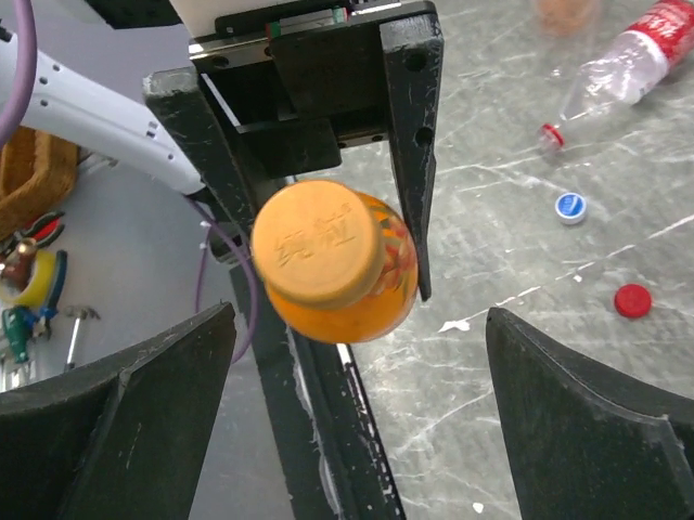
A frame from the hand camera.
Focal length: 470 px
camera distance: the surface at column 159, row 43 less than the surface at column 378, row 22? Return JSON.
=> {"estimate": false}
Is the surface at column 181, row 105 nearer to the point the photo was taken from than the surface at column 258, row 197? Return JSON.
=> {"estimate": true}
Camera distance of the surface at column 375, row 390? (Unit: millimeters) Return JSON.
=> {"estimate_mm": 517}
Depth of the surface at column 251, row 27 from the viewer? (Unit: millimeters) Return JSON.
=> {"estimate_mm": 174}
